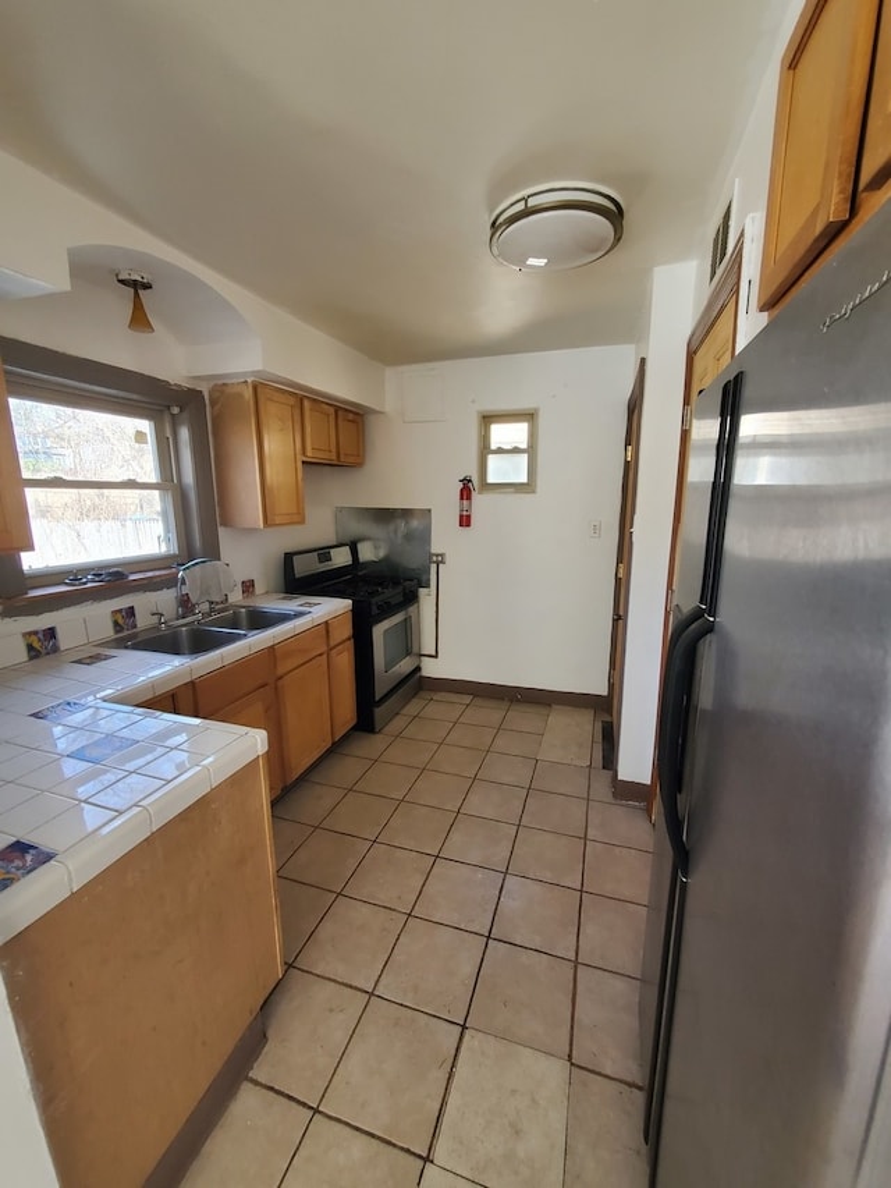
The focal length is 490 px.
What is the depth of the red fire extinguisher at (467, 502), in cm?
345.9
